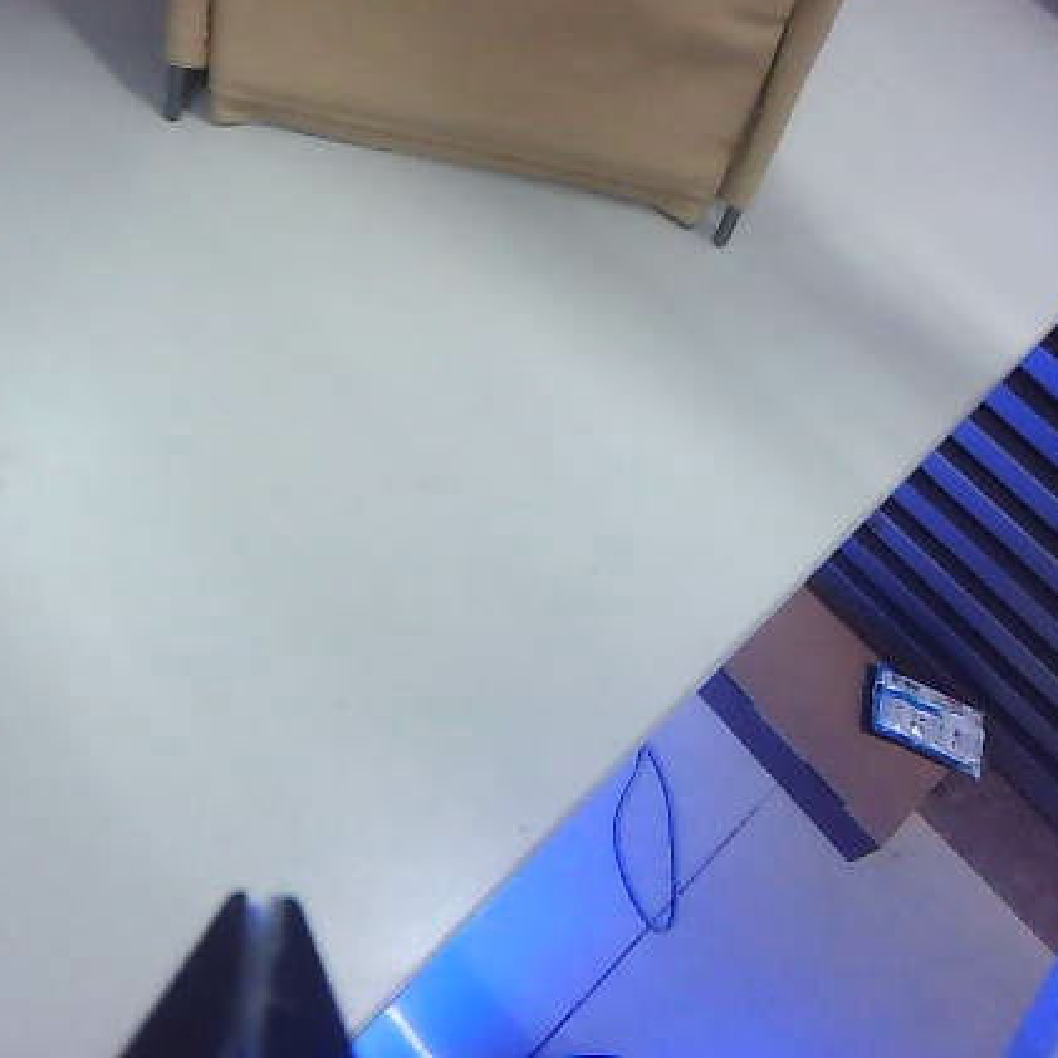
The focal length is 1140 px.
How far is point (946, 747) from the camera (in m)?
1.234
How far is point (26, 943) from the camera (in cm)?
22.3
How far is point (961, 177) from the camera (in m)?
0.446
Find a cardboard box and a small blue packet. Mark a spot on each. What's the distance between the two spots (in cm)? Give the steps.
Cardboard box: pixel (855, 722), depth ≈ 125.2 cm
Small blue packet: pixel (926, 722), depth ≈ 124.5 cm
Offset in the image plane ≈ 7.3 cm
Depth offset = 125.2 − 124.5 = 0.7 cm
Straight-line distance = √(offset in the image plane² + depth offset²) = √(7.3² + 0.7²) = 7.3 cm
